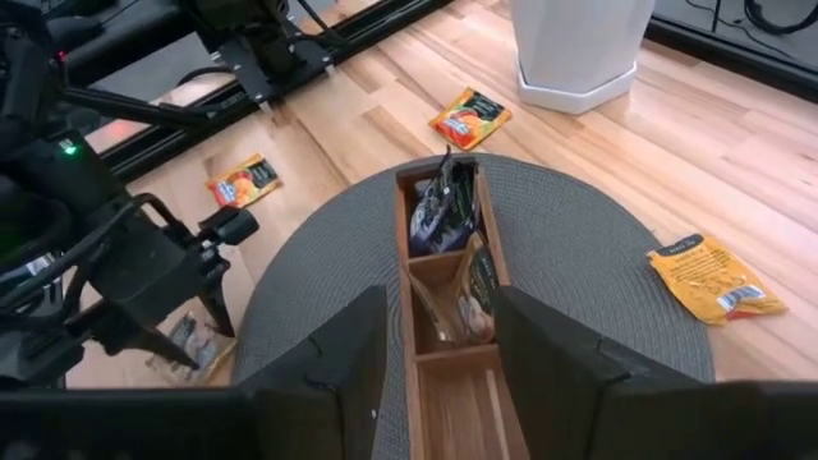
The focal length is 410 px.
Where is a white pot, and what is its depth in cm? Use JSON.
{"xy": [578, 36], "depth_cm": 37.6}
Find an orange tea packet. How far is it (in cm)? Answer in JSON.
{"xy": [717, 288], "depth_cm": 29.2}
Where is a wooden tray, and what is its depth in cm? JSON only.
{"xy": [464, 426], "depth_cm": 28.2}
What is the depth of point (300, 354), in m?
0.067
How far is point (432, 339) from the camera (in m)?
0.311
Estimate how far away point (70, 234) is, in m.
0.266
